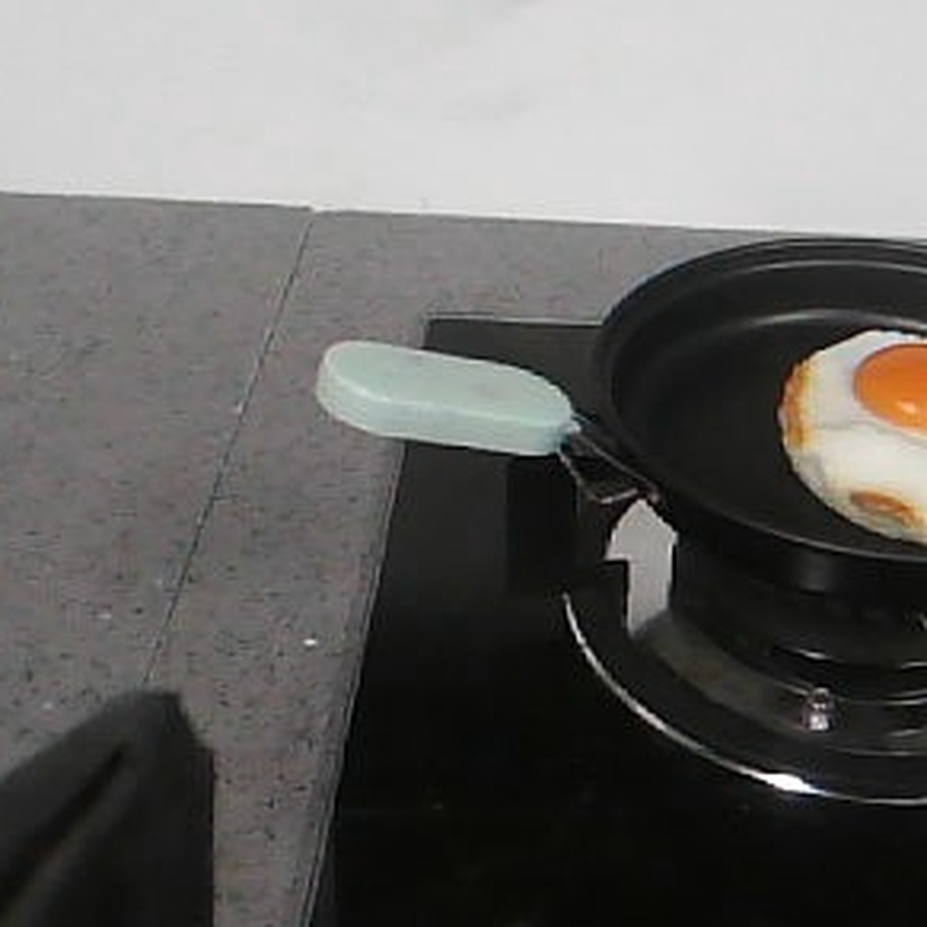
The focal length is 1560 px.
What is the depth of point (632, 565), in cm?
47.2
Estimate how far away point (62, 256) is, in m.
0.657
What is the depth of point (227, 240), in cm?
67.8
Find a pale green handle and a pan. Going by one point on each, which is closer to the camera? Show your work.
Pale green handle: pixel (399, 393), depth ≈ 36.9 cm
Pan: pixel (696, 352), depth ≈ 48.1 cm
Compare the depths: 36.9 < 48.1
Closer: pale green handle
